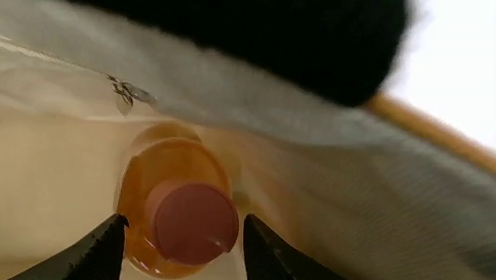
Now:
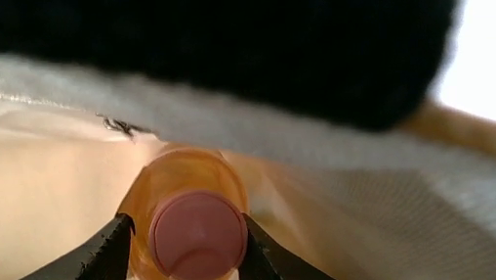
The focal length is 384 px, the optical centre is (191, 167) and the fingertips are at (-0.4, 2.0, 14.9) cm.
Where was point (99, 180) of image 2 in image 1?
[77, 161]
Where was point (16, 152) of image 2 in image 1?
out of view
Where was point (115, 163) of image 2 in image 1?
[94, 143]
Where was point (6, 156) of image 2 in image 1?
out of view
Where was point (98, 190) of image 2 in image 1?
[76, 171]
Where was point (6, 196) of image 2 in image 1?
out of view
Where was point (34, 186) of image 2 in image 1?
[9, 162]
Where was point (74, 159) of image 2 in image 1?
[52, 136]
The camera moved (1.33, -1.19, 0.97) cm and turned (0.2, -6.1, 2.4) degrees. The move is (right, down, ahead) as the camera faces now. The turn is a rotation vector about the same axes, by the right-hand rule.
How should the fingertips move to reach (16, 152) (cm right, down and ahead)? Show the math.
Match in image 1: out of view, so can't triangulate
Estimated depth: about 28.0 cm
Right of the camera = (x - centre x) * depth / focal length = (16 - 191) * 28.0 / 384 = -12.8 cm
Down from the camera = (y - centre y) * depth / focal length = (152 - 167) * 28.0 / 384 = -1.1 cm
Offset = (right, down, depth) - fingertips = (-12.8, -1.1, 28.0) - (-0.4, 2.0, 14.9) = (-12.4, -3.1, 13.1) cm
Between the fingers? no
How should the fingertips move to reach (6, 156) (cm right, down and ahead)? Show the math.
Match in image 1: out of view, so can't triangulate
Estimated depth: about 28.0 cm
Right of the camera = (x - centre x) * depth / focal length = (6 - 191) * 28.0 / 384 = -13.5 cm
Down from the camera = (y - centre y) * depth / focal length = (156 - 167) * 28.0 / 384 = -0.8 cm
Offset = (right, down, depth) - fingertips = (-13.5, -0.8, 28.0) - (-0.4, 2.0, 14.9) = (-13.1, -2.8, 13.1) cm
Between the fingers? no
